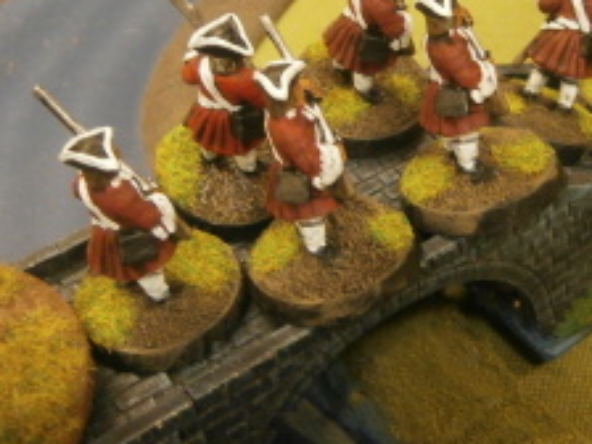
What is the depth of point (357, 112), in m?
0.186
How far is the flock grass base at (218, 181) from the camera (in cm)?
17.8
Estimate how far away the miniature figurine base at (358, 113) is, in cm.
18.9
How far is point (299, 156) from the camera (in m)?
0.147
